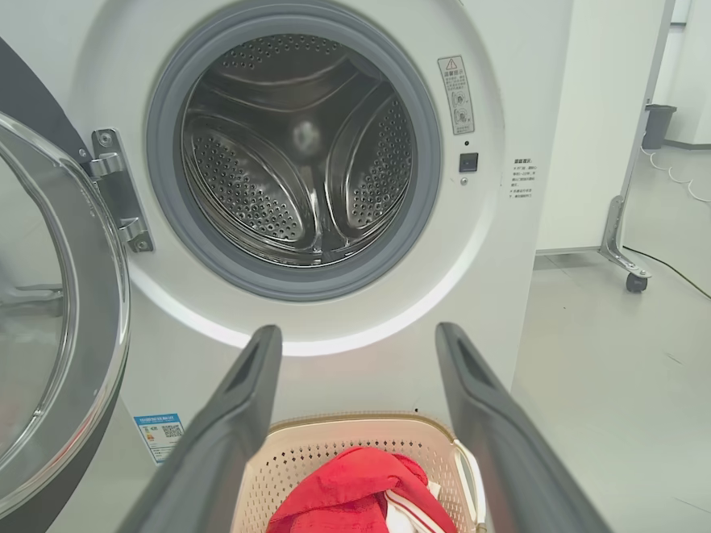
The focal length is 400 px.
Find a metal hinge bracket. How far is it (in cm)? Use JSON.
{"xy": [110, 170], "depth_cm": 39.3}
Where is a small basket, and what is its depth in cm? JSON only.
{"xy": [303, 444], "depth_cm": 52.7}
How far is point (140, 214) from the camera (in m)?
0.43
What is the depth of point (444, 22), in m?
0.37
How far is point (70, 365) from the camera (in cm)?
32.0
